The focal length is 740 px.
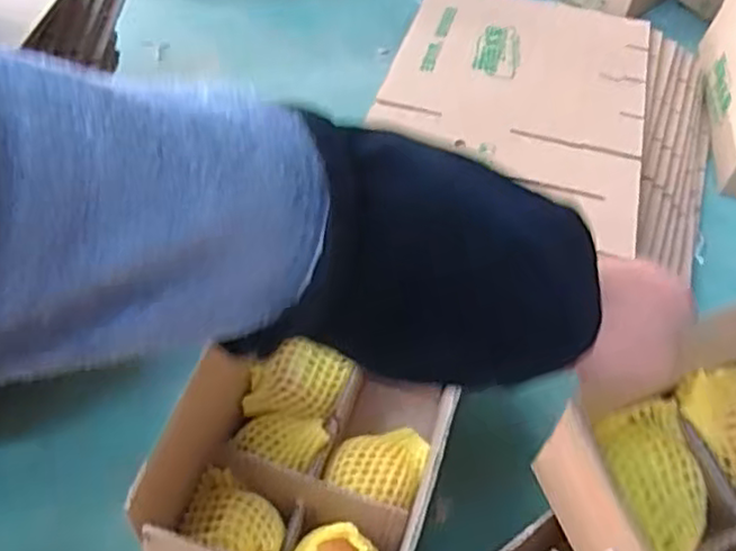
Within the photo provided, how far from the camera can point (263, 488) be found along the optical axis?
65.5 cm

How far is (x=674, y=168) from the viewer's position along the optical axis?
1.031m

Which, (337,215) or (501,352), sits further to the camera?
(501,352)

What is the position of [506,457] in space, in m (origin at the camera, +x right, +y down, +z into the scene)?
(0.140, 0.181, 0.753)

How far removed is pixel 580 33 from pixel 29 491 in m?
1.003

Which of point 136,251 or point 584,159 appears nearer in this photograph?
point 136,251

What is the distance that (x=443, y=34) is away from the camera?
114.0cm

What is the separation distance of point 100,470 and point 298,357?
0.221 meters

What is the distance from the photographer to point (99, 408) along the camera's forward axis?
2.559ft

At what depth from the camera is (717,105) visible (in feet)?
3.796

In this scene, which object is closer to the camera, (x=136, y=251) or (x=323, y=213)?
(x=136, y=251)

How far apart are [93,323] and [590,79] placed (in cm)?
99.3

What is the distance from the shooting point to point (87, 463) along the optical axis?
74.3 centimetres

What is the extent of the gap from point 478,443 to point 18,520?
44.8cm

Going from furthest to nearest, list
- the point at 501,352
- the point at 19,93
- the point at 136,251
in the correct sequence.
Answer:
the point at 501,352 > the point at 136,251 > the point at 19,93

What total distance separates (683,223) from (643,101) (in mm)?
201

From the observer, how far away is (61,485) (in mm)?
731

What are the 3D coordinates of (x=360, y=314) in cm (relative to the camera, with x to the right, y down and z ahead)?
(-0.3, 1.4, 27.9)

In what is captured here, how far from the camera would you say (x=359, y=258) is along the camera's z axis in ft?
0.863

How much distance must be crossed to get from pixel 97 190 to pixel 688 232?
35.82 inches

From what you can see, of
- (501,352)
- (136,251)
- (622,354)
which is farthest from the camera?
(622,354)

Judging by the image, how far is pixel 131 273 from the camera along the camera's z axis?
22.9 cm

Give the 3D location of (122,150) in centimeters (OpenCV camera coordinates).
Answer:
(-7.3, -3.8, 22.0)
